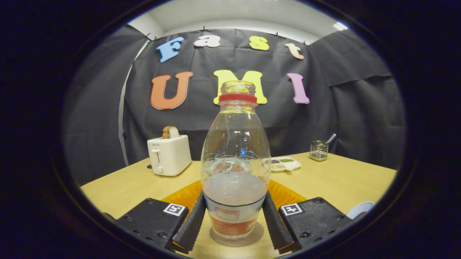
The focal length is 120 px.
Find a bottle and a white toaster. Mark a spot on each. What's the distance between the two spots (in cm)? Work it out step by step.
Bottle: pixel (236, 151), depth ≈ 8.5 cm
White toaster: pixel (168, 149), depth ≈ 37.0 cm
Difference across the image ≈ 24.0 cm
Depth difference = 37.0 - 8.5 = 28.5 cm
Straight-line distance = √(difference across the image² + depth difference²) = √(24.0² + 28.5²) = 37.3 cm
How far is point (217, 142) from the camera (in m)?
0.089
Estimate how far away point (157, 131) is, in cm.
62.1
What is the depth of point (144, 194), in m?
0.215
